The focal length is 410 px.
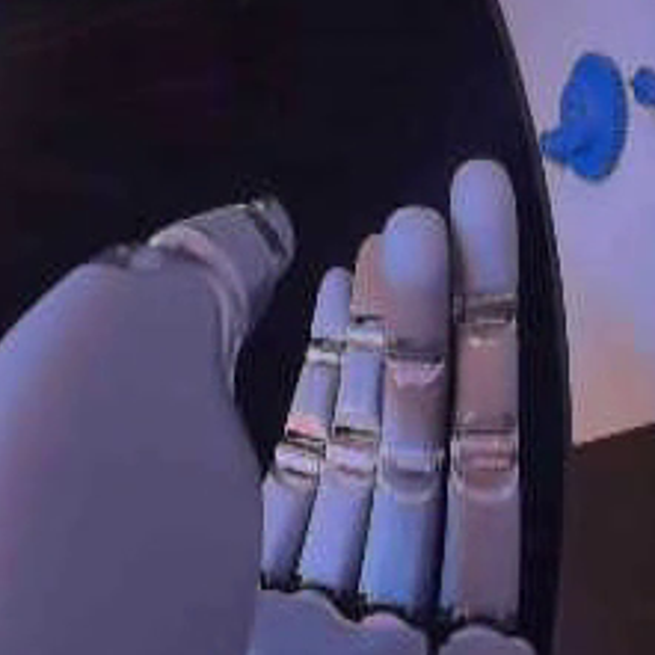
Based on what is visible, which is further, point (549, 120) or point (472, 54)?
point (472, 54)

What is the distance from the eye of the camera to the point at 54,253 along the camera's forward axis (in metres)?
0.71

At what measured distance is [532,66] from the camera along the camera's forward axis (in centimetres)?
31.2

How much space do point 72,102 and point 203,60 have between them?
0.36 m

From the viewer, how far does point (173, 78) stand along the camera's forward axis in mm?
789

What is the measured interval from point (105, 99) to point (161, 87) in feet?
0.51

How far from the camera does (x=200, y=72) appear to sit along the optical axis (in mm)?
786

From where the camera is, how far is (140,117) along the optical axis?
0.77 meters

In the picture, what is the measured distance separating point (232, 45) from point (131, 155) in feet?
0.98

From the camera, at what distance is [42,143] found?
31.09 inches

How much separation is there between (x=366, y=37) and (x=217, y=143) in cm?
35.9

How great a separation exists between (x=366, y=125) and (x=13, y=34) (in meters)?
1.22

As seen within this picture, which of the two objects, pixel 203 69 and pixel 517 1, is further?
pixel 203 69

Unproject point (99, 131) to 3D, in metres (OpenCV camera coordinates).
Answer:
(-0.499, -0.371, 0.775)

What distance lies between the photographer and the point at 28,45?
35.56 inches

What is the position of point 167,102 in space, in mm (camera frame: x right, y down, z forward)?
(-326, -399, 773)

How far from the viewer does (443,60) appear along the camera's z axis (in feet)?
2.44

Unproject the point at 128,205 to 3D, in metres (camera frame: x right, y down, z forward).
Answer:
(-0.386, -0.201, 0.719)

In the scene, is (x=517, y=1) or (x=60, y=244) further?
(x=60, y=244)

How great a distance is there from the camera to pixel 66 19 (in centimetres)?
90.5

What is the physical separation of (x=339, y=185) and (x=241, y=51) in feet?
1.16
